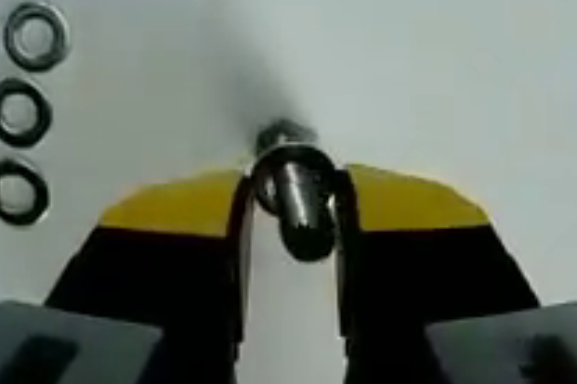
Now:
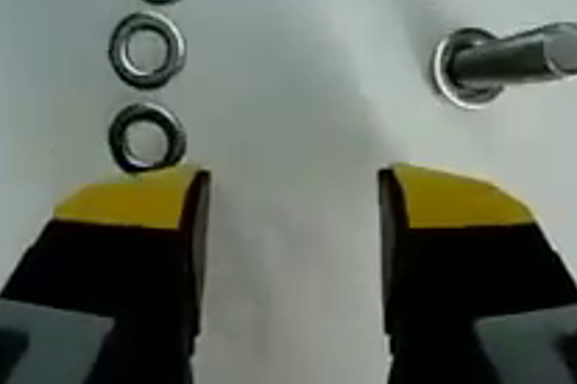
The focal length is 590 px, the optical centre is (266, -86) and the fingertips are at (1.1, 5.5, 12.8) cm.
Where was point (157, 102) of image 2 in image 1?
[26, 159]
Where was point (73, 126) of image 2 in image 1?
out of view
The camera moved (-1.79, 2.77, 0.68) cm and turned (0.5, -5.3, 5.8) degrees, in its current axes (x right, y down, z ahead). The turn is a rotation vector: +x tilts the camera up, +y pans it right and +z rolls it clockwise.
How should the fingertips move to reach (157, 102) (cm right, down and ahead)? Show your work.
In image 1: (26, 159)
Lens distortion: too large to triangulate
Estimated depth ≈ 14.0 cm
Right of the camera ≈ -2.7 cm
Down from the camera ≈ 4.7 cm
Offset = (right, down, depth) − fingertips = (-2.7, 4.7, 14.0) − (1.1, 5.5, 12.8) = (-3.8, -0.8, 1.2) cm
Would closing now pinch that exact spot? maybe
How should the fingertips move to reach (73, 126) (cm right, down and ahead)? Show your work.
In image 1: out of view, so can't triangulate
Estimated depth ≈ 13.8 cm
Right of the camera ≈ -4.9 cm
Down from the camera ≈ 5.4 cm
Offset = (right, down, depth) − fingertips = (-4.9, 5.4, 13.8) − (1.1, 5.5, 12.8) = (-6.0, -0.1, 1.0) cm
Would closing now pinch that exact spot? no
